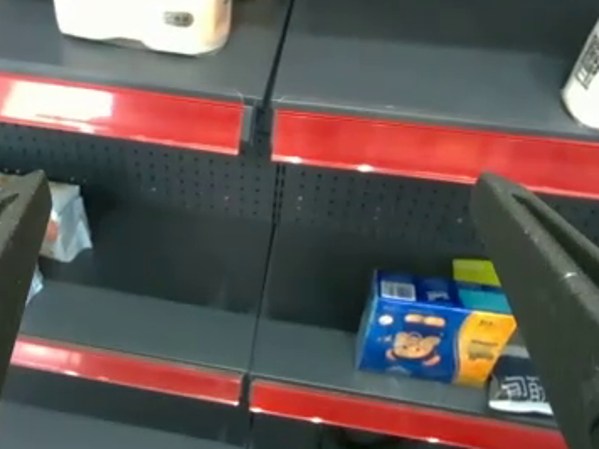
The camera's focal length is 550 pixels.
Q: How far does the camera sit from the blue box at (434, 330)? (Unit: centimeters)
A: It's about 65.1 centimeters away.
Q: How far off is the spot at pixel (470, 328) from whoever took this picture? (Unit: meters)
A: Its depth is about 0.646 meters.
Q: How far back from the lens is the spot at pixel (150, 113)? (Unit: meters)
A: Somewhere near 0.410 meters.
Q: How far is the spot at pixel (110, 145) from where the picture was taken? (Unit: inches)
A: Roughly 31.4 inches from the viewpoint.
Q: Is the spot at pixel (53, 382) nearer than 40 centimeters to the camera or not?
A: no
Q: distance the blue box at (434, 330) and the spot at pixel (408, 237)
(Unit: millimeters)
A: 245 millimeters
